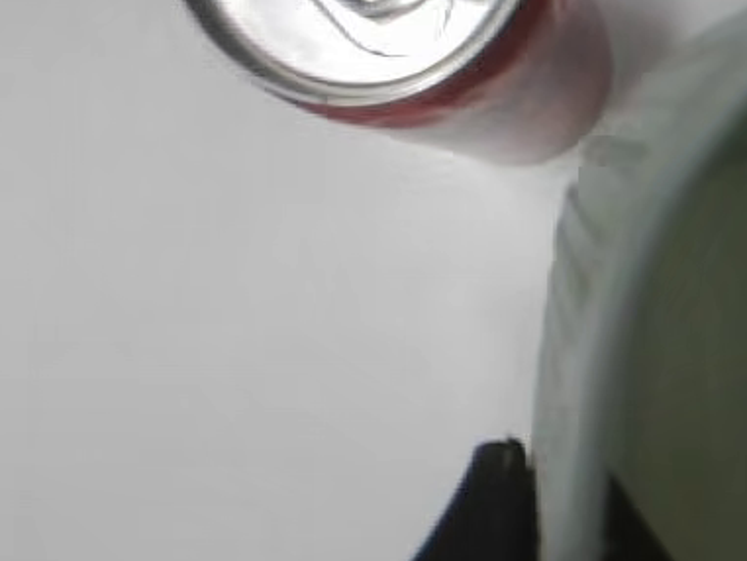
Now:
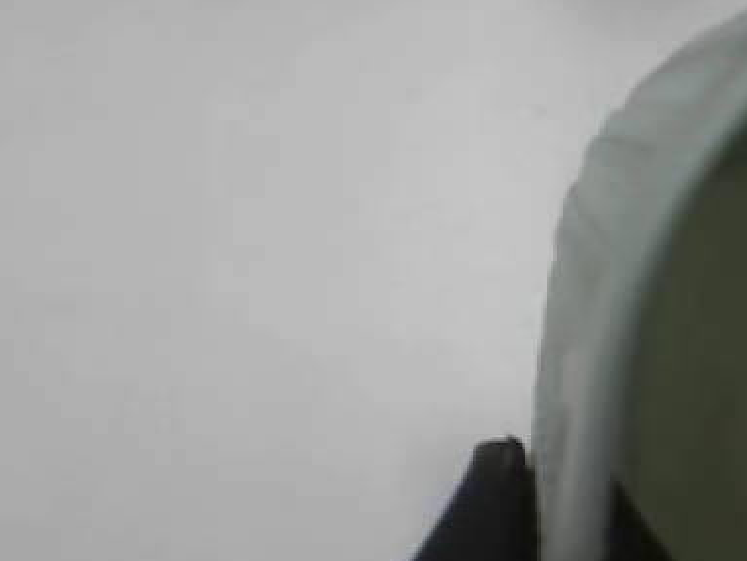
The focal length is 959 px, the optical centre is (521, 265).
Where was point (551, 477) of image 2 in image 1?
on the gripper
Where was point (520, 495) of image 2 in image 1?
on the gripper
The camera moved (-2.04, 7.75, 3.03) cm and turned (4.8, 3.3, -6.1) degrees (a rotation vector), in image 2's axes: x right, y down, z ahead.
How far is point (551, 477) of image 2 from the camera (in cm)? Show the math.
Match in image 1: it moves with the camera, so can't triangulate
Estimated depth ~ 10.8 cm
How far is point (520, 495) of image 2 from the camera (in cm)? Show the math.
Match in image 1: it moves with the camera, so can't triangulate
Estimated depth ~ 10.3 cm
